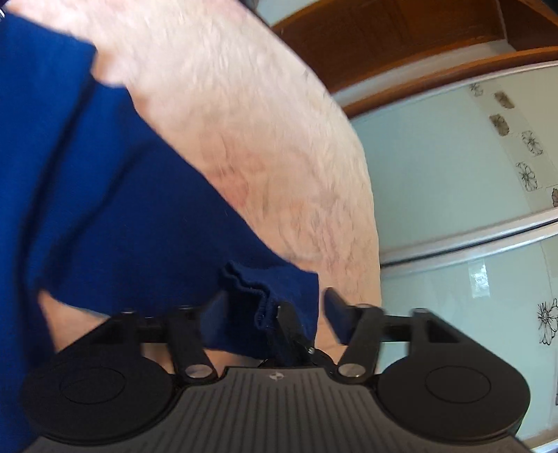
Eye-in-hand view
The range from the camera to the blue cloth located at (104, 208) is 12.2 cm.
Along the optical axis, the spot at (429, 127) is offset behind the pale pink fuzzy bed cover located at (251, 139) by 68.5 cm.
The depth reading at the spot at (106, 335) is 7.6 cm.
